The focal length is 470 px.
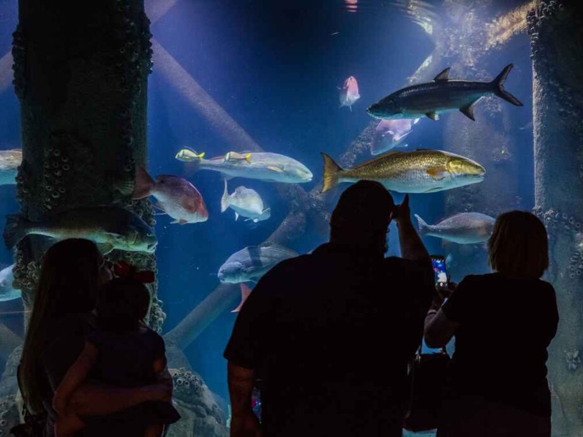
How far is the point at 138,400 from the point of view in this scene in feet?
6.85

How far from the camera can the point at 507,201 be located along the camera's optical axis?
9.10 meters

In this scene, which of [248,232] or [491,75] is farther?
[248,232]

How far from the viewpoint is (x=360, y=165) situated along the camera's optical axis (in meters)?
4.13

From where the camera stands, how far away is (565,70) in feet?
18.1

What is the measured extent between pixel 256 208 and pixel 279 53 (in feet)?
19.4

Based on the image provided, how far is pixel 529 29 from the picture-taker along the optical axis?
586 cm

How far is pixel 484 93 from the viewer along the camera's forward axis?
4.34 m

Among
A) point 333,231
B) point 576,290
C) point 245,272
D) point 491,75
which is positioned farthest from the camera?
point 491,75

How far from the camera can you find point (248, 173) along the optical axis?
26.5 feet

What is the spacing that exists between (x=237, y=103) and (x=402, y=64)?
15.5 ft

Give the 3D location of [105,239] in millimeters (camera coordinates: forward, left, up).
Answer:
(3449, 1346, -153)

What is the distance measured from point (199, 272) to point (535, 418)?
427 inches

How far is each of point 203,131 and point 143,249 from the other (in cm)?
861

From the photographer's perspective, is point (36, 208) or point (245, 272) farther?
point (245, 272)

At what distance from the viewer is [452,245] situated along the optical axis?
9239 mm

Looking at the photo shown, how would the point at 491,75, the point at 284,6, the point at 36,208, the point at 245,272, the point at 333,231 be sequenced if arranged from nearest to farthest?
the point at 333,231 → the point at 36,208 → the point at 245,272 → the point at 491,75 → the point at 284,6

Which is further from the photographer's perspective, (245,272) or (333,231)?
(245,272)

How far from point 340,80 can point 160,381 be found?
38.1 feet

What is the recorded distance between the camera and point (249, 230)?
11.8m

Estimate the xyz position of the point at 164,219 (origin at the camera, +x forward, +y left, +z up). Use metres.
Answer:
(11.82, 3.15, -0.03)

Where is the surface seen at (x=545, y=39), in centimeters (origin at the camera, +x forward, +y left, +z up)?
(566, -310, 219)

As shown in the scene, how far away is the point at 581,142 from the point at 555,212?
0.86m
